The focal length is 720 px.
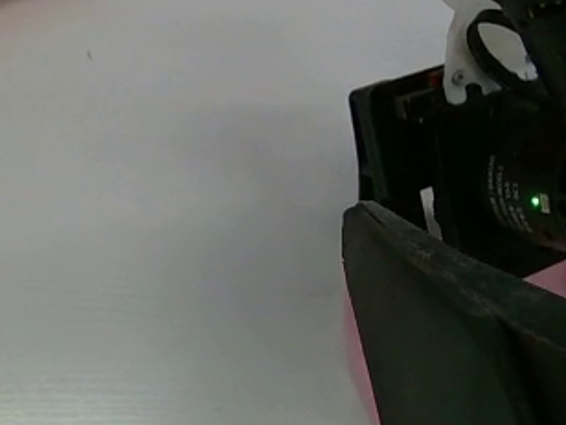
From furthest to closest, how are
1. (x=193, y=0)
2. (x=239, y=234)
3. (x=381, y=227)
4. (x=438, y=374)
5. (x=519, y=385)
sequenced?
(x=193, y=0), (x=239, y=234), (x=381, y=227), (x=438, y=374), (x=519, y=385)

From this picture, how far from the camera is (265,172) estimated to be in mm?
428

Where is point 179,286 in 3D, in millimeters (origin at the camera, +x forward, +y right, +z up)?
(390, -57, -39)

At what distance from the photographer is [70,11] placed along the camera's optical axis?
0.45 meters

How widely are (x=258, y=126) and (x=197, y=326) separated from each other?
0.426ft

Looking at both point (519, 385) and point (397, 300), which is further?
point (397, 300)

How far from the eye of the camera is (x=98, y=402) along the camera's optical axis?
0.36 metres

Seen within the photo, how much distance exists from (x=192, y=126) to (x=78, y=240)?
0.10 meters

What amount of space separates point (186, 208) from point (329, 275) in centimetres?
8.7

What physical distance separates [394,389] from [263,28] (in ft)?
1.24

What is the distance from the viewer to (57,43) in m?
0.44

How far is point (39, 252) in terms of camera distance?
1.255 feet

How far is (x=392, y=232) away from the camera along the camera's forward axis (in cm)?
12.8

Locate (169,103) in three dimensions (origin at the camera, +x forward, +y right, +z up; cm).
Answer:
(43.6, -7.0, 6.7)

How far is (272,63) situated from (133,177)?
12.2 cm

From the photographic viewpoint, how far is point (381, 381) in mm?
134

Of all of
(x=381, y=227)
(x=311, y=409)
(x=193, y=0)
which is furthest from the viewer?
(x=193, y=0)

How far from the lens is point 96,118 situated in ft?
1.39

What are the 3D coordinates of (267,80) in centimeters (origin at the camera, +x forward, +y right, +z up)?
(45.6, -1.0, 8.4)

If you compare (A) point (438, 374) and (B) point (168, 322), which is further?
(B) point (168, 322)

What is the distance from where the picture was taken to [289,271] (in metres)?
0.41

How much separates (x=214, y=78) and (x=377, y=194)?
171 mm

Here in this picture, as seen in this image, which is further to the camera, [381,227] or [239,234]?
[239,234]
